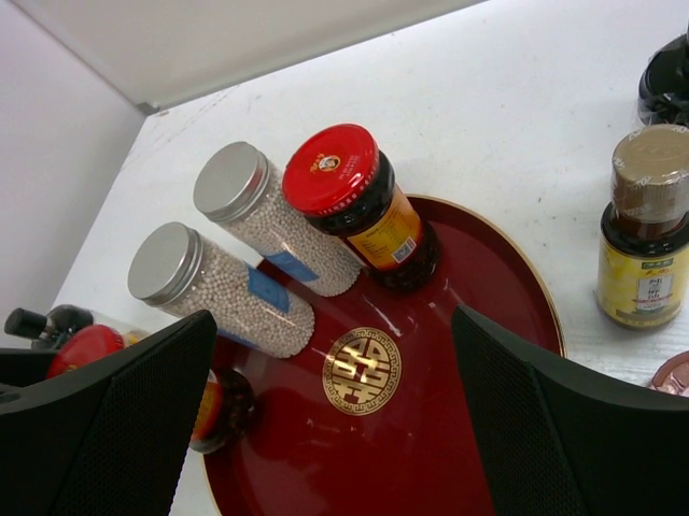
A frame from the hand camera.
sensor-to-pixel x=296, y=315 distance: 36 cm
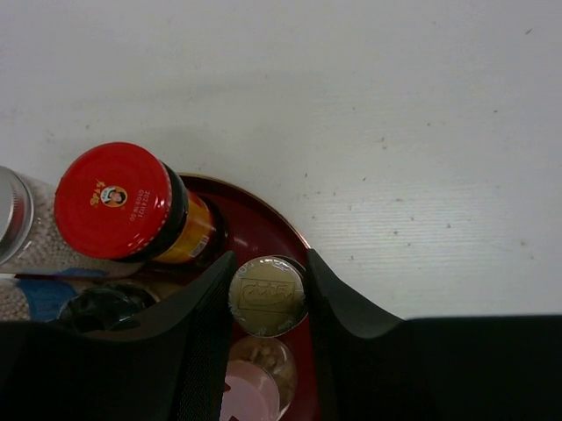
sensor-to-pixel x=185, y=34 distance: 37 cm
